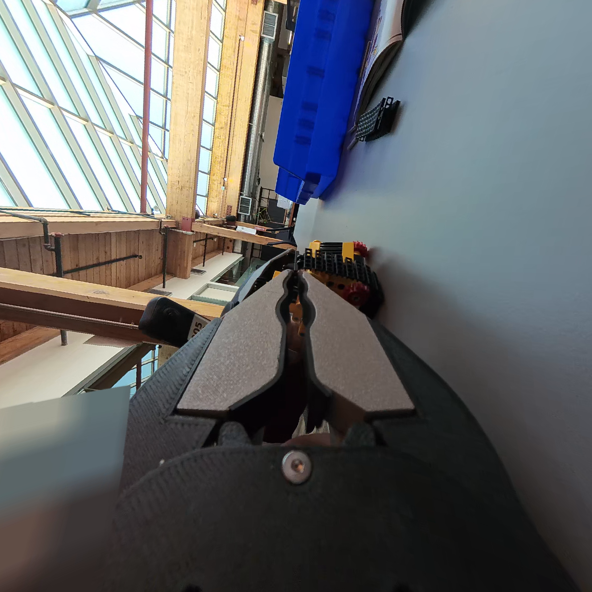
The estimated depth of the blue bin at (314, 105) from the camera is 37.0 centimetres.
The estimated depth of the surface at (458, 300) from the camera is 9.3 centimetres.
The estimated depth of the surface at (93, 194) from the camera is 465.3 centimetres.
